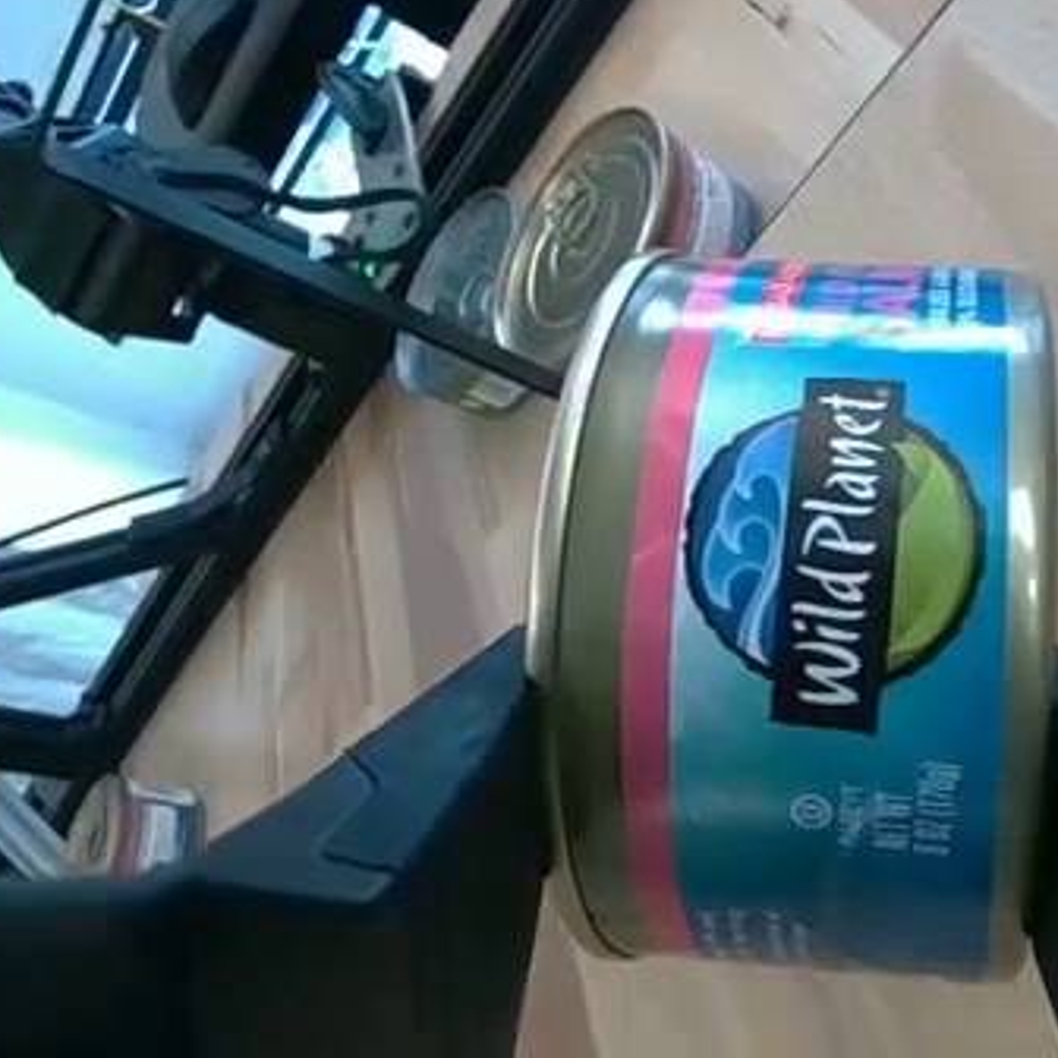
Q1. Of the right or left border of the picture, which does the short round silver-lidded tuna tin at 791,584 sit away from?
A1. left

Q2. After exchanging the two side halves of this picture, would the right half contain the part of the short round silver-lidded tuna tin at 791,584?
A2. no

